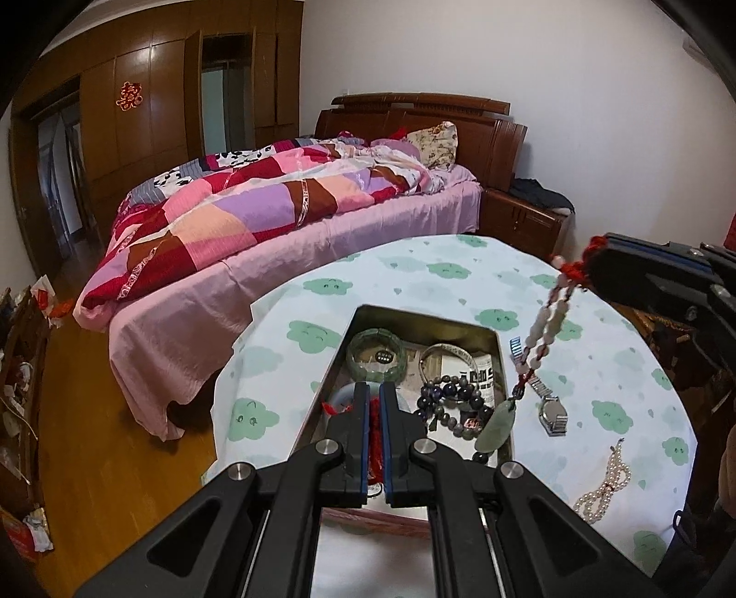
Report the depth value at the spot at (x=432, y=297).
379 millimetres

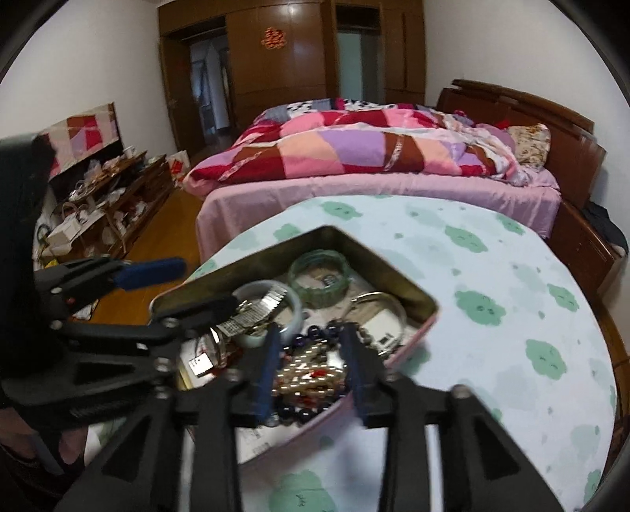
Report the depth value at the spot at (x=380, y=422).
65 millimetres

